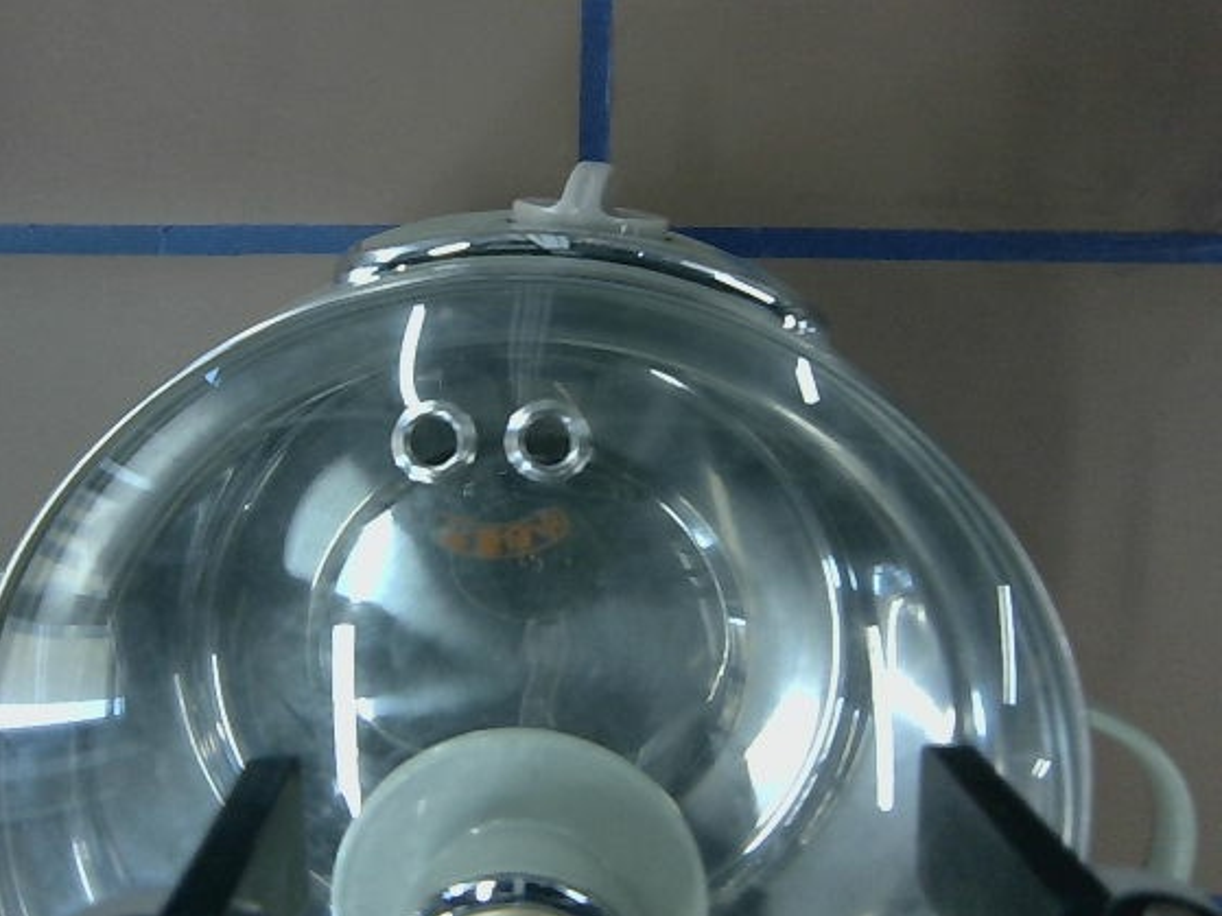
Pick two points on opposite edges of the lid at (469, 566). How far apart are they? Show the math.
Real size ≈ 21.7 cm
Opposite edges: (12, 569), (1029, 564)
Apparent size = √((1029 - 12)² + (569 - 564)²) = 1017 px
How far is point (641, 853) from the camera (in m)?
0.179
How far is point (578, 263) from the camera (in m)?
0.215
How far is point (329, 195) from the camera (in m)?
0.337
